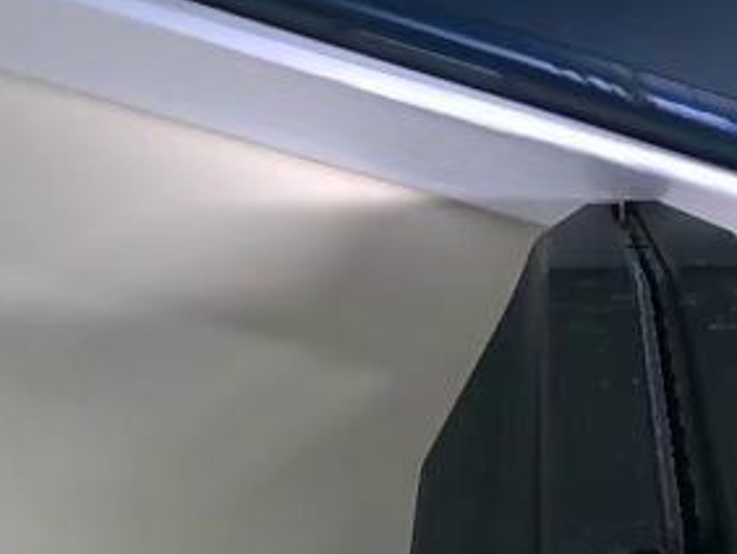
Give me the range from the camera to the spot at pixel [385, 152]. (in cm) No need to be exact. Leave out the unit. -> 10
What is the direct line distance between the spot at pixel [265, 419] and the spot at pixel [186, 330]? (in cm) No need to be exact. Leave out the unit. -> 1
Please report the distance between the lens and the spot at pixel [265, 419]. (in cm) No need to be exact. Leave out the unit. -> 10
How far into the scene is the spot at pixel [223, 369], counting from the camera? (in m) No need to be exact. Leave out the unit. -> 0.10
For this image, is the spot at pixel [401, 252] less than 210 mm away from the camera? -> Yes
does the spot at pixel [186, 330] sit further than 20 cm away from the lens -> No
